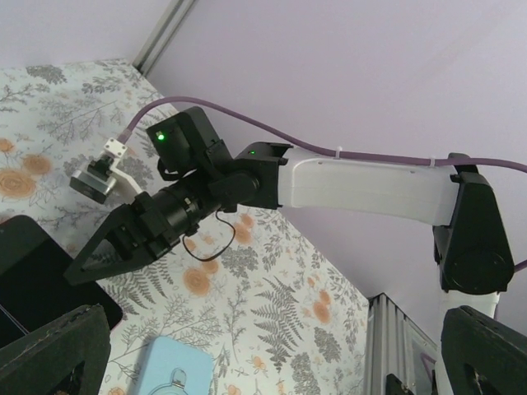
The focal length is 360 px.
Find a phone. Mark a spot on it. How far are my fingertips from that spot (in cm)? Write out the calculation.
Where the fingertips would meet: at (275, 325), depth ≈ 9.5 cm
Phone: at (11, 258), depth ≈ 32.8 cm
Forward = object depth − fingertip depth = 32.8 − 9.5 = 23.3 cm
Right of the fingertips ≈ -24.1 cm
Down from the fingertips ≈ 2.3 cm
Straight-line distance = √(forward² + right² + down²) = √(23.3² + (-24.1)² + 2.3²) = 33.6 cm
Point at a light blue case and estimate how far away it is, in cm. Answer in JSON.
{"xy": [176, 374], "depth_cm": 36.4}
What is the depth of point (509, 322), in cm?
75.7
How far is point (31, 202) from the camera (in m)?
0.39
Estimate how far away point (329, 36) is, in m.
0.64
